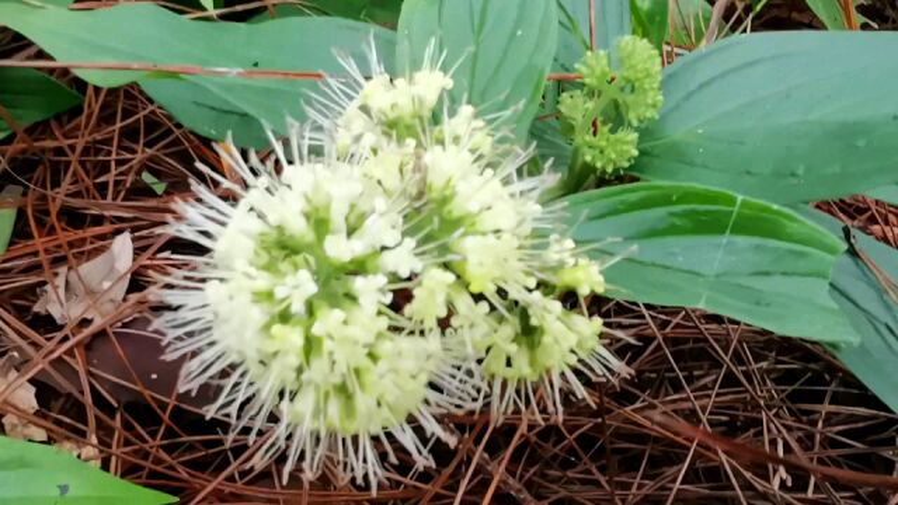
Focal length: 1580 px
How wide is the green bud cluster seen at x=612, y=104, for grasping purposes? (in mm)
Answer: 22
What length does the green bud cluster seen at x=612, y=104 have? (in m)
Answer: 0.032
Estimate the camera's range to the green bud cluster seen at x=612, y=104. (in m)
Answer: 0.386
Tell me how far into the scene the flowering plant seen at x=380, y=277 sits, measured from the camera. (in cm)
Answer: 30.3
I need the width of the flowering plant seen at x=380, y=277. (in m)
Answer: 0.085
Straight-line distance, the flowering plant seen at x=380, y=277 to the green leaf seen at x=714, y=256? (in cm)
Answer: 8.3
